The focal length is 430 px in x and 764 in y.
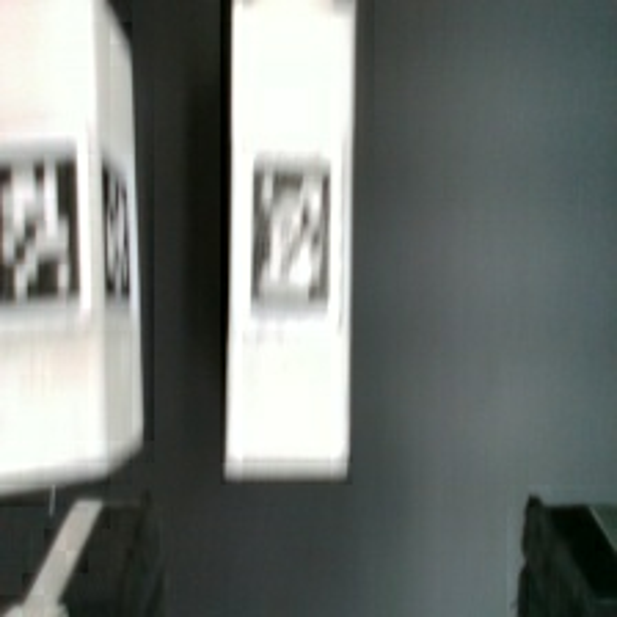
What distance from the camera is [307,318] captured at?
4.14 inches

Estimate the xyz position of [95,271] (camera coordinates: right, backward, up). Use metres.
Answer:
(-0.051, -0.102, 0.004)

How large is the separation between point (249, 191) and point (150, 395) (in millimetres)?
53

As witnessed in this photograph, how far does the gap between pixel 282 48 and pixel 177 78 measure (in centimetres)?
4.3

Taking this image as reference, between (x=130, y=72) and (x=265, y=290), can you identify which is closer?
(x=265, y=290)

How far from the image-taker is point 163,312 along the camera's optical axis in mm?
131

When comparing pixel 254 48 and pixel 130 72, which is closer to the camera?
pixel 254 48

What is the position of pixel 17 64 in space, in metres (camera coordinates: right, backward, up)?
(-0.067, -0.098, 0.030)

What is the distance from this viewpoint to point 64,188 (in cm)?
10.0

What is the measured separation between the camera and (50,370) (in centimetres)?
9.9

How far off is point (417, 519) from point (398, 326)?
0.04 meters

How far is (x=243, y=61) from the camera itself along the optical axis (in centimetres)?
10.4

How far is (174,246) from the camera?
132 millimetres

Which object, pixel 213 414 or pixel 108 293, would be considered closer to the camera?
pixel 108 293

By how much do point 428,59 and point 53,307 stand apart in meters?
0.11

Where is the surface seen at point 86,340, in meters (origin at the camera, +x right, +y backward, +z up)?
(-0.052, -0.100, -0.005)

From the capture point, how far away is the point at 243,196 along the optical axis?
10.4 centimetres

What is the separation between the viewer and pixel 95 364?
0.330 feet

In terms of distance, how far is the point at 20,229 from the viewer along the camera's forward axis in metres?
0.10

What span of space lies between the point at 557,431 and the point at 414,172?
0.07m

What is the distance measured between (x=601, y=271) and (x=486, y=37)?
2.32 inches
